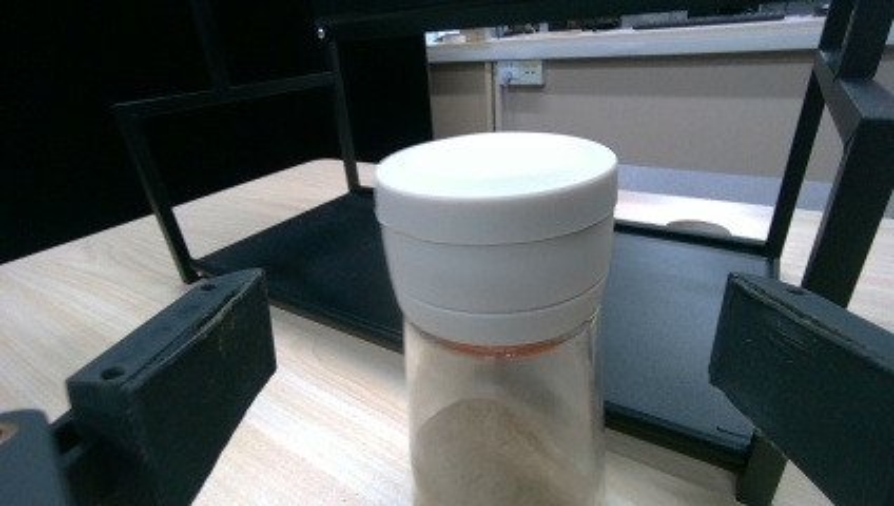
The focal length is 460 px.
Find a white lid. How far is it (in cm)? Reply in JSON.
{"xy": [502, 325], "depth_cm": 9.5}
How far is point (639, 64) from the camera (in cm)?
143.6
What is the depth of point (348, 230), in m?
0.382
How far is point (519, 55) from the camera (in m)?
1.606
